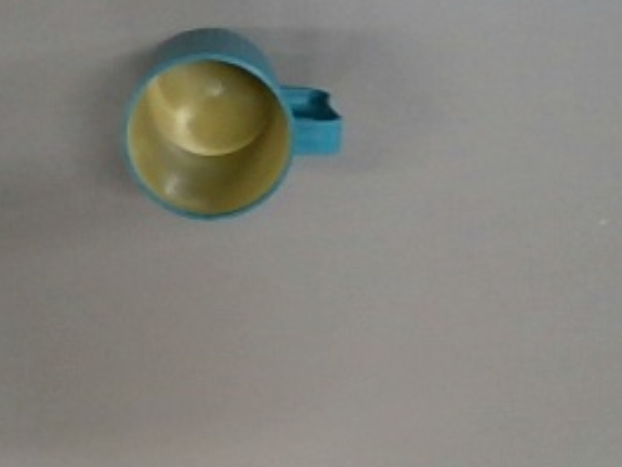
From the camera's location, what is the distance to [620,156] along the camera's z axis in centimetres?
54.5

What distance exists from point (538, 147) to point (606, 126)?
41 millimetres

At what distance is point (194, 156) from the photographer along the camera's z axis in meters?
0.511

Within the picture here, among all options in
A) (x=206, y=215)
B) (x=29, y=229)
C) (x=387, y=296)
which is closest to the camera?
(x=206, y=215)

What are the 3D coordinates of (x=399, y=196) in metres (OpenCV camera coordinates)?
(0.052, -0.022, 0.544)

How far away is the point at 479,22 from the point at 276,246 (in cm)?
17.3

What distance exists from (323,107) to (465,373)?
20.8 cm

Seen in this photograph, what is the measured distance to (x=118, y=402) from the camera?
0.582 m

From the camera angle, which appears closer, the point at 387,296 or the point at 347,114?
the point at 347,114

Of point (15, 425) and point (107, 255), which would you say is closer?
point (107, 255)

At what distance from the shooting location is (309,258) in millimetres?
554

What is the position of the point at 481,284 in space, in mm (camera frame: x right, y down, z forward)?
(105, 31, 569)

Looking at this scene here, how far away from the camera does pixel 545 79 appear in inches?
20.59

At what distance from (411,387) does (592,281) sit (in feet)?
0.431

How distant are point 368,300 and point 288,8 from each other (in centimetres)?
18.5

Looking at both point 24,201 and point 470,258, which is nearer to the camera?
point 24,201

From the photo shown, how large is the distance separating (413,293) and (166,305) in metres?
0.153

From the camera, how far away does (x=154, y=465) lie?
603 mm

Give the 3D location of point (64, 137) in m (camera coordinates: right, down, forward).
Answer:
(-0.141, -0.055, 0.514)

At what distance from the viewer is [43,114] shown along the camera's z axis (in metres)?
0.507

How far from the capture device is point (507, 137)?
21.06 inches

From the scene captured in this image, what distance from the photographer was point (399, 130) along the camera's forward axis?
1.732ft

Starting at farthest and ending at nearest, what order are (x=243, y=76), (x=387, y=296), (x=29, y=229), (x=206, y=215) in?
(x=387, y=296) > (x=29, y=229) > (x=243, y=76) > (x=206, y=215)
